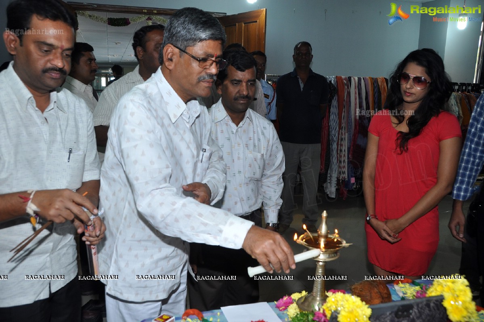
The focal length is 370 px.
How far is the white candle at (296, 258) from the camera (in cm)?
109.9
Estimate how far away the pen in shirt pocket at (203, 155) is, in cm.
171.6
